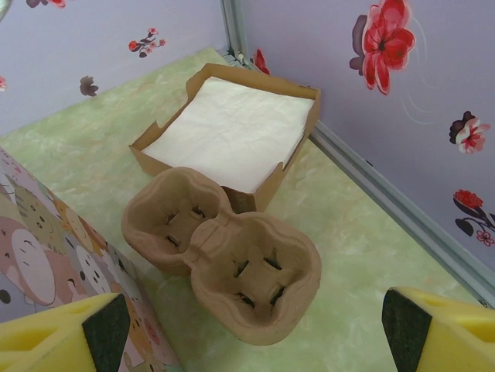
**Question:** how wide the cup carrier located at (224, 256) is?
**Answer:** 9.3 centimeters.

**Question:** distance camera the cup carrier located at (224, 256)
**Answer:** 29.3 centimeters.

